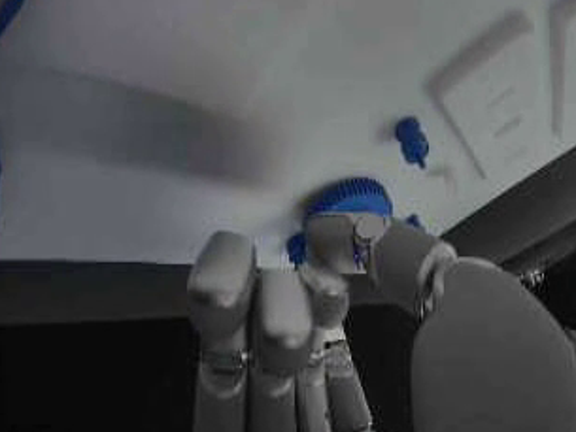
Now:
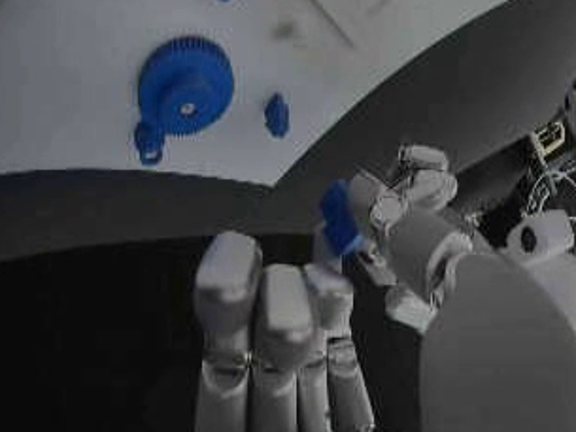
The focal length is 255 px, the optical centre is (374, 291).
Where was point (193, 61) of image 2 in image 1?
[367, 204]
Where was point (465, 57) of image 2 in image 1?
[563, 168]
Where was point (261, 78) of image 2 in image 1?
[409, 205]
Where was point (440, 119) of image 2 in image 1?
[531, 213]
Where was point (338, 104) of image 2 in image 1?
[458, 217]
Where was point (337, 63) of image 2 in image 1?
[469, 191]
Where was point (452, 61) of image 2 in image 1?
[553, 173]
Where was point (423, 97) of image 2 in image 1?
[523, 200]
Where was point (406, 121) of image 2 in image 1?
[504, 218]
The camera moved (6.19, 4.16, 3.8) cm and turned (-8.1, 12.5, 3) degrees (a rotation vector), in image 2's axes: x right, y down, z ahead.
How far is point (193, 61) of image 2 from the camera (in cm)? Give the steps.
Match in image 1: (367, 204)
Lens distortion: too large to triangulate
Depth by eye: about 9.7 cm
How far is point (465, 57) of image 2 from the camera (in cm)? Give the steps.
Match in image 1: (563, 168)
Lens distortion: too large to triangulate
Depth by eye: about 22.1 cm
